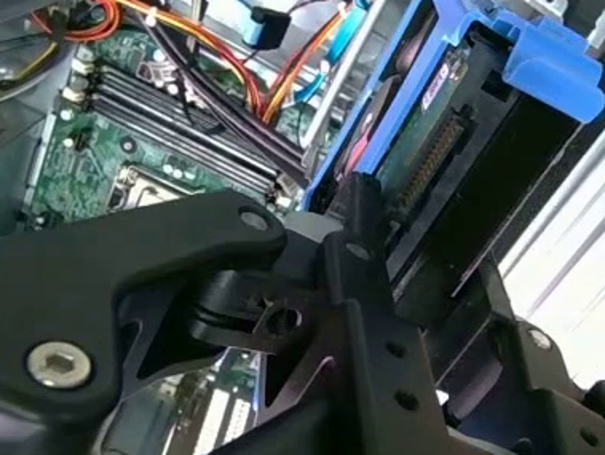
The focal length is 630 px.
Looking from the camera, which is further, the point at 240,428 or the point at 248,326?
the point at 240,428

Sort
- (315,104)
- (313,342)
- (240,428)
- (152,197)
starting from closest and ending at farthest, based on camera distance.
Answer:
(313,342)
(315,104)
(152,197)
(240,428)

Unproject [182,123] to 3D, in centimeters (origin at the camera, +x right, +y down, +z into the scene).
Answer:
(-7.7, -6.7, 43.1)

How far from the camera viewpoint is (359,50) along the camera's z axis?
0.900 feet

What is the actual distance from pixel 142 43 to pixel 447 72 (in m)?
0.318

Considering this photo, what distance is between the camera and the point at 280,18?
0.775ft

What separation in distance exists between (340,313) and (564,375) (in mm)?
47

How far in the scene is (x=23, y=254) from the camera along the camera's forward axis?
8.3 centimetres

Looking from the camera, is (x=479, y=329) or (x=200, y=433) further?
(x=200, y=433)

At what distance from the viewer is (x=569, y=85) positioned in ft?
0.379

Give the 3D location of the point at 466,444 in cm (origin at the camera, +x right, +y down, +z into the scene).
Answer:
(2.4, 3.1, 8.7)

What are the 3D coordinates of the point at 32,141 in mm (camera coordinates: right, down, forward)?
(-184, -58, 457)

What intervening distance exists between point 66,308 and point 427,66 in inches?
3.97

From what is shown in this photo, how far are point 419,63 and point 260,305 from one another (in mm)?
75

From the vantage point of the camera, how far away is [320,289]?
108 millimetres

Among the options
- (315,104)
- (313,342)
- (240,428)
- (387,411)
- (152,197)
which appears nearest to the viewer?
(387,411)

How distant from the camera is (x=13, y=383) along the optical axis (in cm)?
6.5

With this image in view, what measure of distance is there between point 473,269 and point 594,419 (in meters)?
0.049

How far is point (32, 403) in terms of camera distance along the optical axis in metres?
0.065

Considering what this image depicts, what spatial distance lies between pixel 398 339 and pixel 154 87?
0.361m

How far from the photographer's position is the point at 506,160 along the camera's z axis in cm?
12.7

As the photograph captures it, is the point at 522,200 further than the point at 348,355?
Yes

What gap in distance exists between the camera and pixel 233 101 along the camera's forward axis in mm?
363
